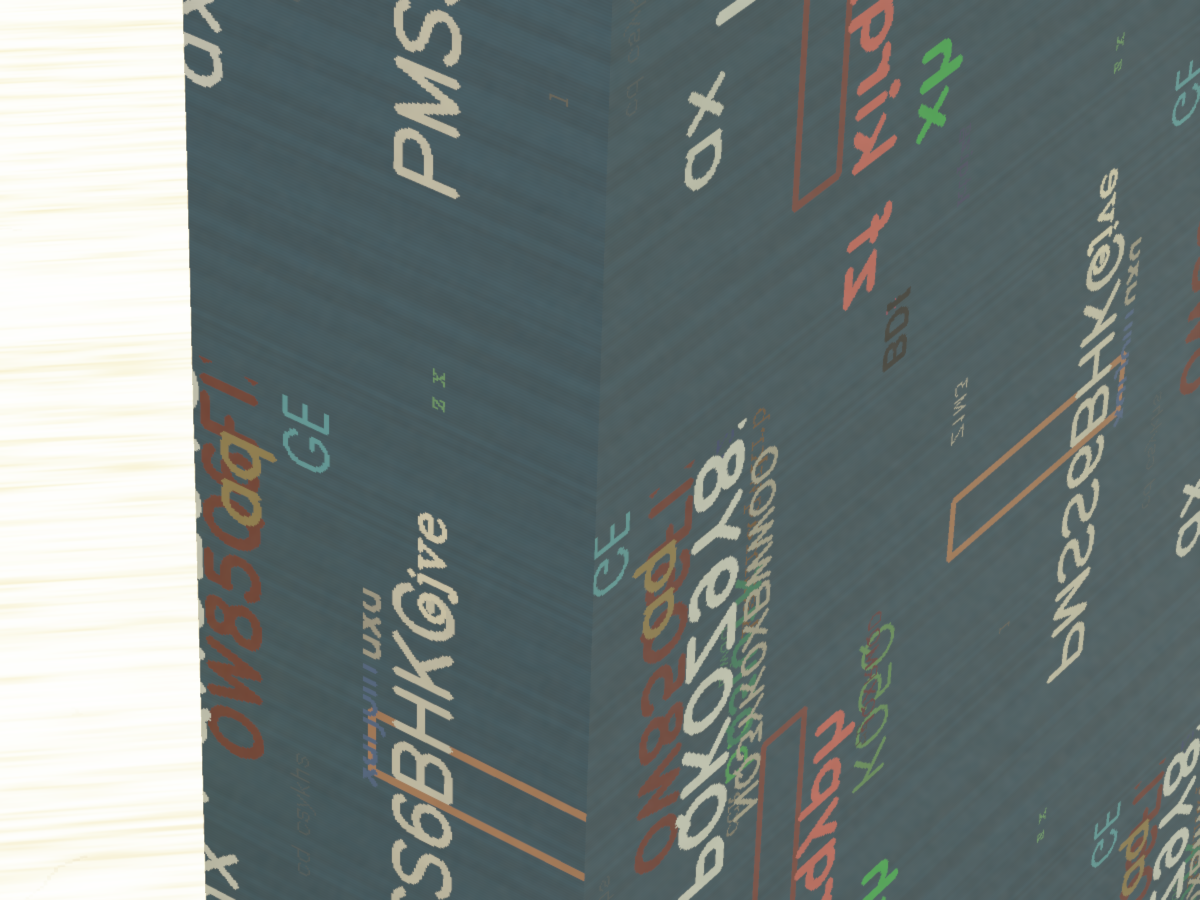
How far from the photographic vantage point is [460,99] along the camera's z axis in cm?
48.1

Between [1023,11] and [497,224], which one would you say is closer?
[497,224]

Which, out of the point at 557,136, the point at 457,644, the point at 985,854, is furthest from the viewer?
the point at 985,854

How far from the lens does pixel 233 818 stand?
556 millimetres

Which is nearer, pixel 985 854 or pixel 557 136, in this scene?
pixel 557 136

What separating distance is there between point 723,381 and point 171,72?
481mm

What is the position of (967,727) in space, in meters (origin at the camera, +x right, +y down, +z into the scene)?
(0.042, 0.032, 0.591)

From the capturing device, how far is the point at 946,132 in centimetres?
52.9

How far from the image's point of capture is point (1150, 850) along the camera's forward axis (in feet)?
2.147

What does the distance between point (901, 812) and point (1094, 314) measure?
0.061m

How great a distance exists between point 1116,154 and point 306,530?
104 mm

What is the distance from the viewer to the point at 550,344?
48.9 cm

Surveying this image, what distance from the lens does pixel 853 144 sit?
512mm

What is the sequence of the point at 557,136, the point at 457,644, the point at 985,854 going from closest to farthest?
the point at 557,136
the point at 457,644
the point at 985,854

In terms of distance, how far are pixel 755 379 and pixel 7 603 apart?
34.8cm

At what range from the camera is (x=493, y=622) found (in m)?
0.514

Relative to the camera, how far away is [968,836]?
60.3 centimetres

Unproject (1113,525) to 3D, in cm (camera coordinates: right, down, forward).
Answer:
(6.1, 0.9, 60.4)

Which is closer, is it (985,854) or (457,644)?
(457,644)

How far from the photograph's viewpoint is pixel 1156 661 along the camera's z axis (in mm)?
632

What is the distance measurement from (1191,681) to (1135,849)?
0.076 ft

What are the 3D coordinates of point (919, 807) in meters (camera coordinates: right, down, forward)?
(0.037, 0.041, 0.588)

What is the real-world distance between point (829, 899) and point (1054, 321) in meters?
0.070
